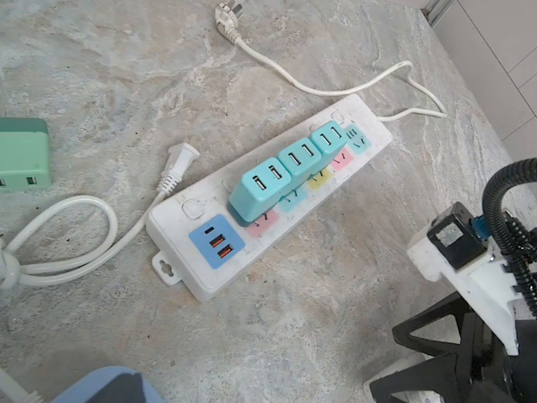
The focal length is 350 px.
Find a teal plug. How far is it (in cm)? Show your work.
Location: (13, 139)
Edge pixels: (11, 117), (14, 190)
Size in pixels = √((14 − 11)² + (190 − 117)²) = 73 px
Real size ≈ 4.9 cm
Distance from the camera = focal length × real size / size in pixels = 350 × 4.9 / 73 = 23.5 cm
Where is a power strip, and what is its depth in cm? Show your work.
Location: (192, 212)
Edge pixels: (237, 158), (293, 227)
Size in pixels = √((293 − 237)² + (227 − 158)²) = 89 px
Real size ≈ 7.8 cm
Distance from the camera = focal length × real size / size in pixels = 350 × 7.8 / 89 = 30.7 cm
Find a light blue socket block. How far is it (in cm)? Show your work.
Location: (262, 188)
Edge pixels: (233, 209), (285, 168)
Size in pixels = √((285 − 233)² + (209 − 168)²) = 66 px
Real size ≈ 5.1 cm
Distance from the camera = focal length × real size / size in pixels = 350 × 5.1 / 66 = 27.0 cm
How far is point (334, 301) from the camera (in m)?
0.331
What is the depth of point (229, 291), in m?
0.293
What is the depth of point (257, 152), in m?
0.342
